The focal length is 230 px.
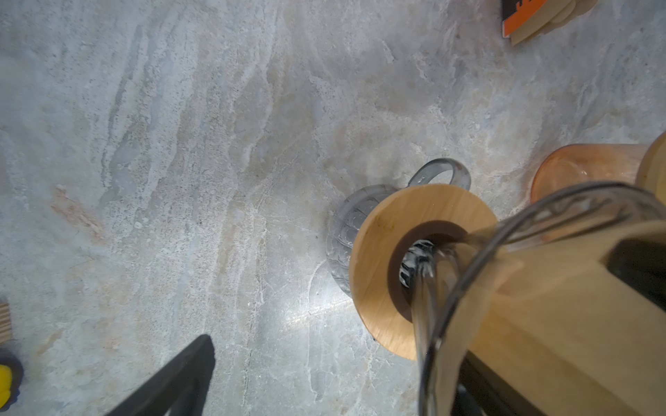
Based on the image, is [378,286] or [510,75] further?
[510,75]

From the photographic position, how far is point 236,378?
23.3 centimetres

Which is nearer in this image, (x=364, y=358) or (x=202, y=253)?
(x=202, y=253)

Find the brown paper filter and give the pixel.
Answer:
[540, 306]

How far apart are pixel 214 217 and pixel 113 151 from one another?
0.099 meters

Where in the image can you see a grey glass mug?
[342, 231]

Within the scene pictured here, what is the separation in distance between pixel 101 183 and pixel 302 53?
0.211m

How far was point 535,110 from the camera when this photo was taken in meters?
0.264

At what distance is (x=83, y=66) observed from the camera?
0.645ft

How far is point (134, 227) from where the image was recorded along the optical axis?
0.210 metres

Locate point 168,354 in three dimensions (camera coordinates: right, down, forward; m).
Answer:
(-0.152, 0.126, 0.222)

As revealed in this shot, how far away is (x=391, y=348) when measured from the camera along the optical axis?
0.446ft

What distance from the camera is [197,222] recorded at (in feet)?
0.716

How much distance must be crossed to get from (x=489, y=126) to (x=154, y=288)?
375 mm

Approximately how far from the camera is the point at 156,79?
0.205 metres

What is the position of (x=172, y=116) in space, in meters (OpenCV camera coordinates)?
(-0.139, -0.081, 0.209)

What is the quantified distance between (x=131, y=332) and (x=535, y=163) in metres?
0.454

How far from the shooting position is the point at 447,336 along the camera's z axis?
6.6 cm

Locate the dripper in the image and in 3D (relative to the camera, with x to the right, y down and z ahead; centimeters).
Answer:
[375,252], at (2.7, 2.1, 13.1)

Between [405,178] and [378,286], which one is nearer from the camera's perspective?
[378,286]
